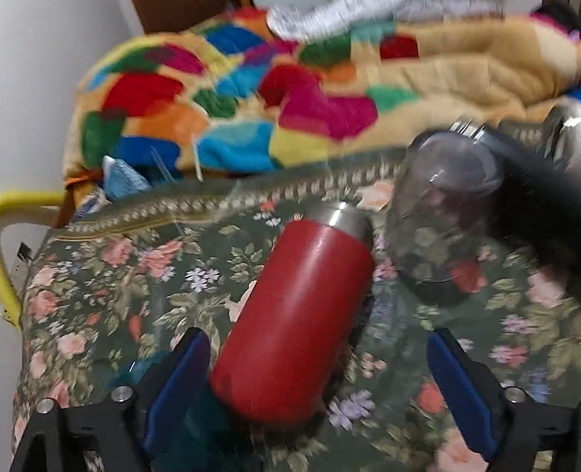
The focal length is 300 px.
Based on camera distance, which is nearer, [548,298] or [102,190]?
[548,298]

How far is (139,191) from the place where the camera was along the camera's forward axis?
41.6 centimetres

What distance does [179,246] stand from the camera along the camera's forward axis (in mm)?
260

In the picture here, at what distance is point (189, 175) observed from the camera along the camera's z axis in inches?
16.89

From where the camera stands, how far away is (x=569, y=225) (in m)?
0.138

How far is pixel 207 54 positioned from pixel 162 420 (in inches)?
31.23

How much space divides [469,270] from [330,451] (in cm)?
15.2

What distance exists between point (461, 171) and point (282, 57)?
56.1 cm

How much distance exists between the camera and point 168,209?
0.398 metres

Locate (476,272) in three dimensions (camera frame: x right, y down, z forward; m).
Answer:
(0.130, 0.025, 0.184)

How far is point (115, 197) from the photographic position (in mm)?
432

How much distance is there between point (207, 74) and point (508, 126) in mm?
620

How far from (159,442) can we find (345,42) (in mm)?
697

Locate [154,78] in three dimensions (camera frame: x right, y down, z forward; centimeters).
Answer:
(-28.2, -32.0, 51.4)

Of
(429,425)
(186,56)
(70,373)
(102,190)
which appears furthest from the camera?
(186,56)

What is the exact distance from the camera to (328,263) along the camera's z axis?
0.154 meters

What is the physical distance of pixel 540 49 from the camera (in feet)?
1.159

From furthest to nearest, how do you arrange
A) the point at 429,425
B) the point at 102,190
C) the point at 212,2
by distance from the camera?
the point at 212,2 > the point at 102,190 > the point at 429,425

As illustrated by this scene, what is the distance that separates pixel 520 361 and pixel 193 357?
0.634 ft

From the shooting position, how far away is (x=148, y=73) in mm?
517

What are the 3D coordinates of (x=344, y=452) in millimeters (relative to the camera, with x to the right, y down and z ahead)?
(29, 128, 145)

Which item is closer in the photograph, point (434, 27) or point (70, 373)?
point (70, 373)
